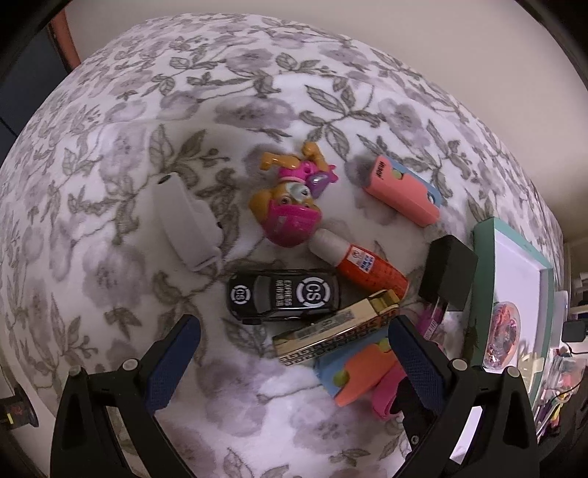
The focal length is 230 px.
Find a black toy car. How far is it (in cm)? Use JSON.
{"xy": [258, 296], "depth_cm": 13.0}
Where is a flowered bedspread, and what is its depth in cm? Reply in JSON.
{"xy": [188, 95], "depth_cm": 18.1}
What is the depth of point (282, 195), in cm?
13.4
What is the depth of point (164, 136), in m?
0.158
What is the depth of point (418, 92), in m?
0.229
